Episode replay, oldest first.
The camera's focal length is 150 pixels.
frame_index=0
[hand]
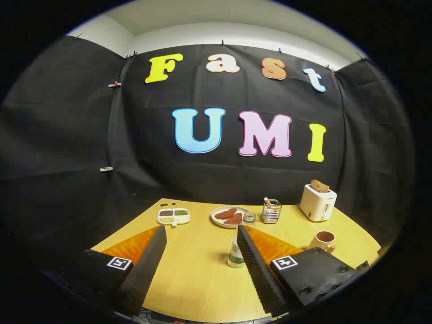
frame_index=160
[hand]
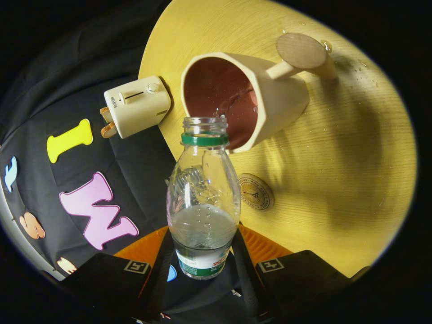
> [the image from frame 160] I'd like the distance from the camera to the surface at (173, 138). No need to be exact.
~512 millimeters.
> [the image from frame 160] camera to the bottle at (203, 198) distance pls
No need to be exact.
~90 millimeters.
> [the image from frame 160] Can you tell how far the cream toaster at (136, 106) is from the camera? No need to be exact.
~276 millimeters.
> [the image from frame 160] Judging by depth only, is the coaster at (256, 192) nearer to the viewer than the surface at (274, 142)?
No.
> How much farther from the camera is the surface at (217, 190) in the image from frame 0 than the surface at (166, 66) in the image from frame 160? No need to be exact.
587 millimeters.
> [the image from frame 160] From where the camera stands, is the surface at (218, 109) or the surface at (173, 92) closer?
The surface at (218, 109).
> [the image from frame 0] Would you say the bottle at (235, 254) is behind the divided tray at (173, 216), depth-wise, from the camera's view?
No.
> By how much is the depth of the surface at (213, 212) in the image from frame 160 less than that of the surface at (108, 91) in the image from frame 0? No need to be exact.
606 millimeters.
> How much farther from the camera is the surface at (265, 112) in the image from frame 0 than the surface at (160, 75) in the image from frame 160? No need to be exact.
517 millimeters.
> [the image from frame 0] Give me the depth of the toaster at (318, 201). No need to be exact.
~549 millimeters.
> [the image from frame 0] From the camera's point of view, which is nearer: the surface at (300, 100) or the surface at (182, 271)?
The surface at (182, 271).
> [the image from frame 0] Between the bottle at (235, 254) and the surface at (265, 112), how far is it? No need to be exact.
~877 millimeters.
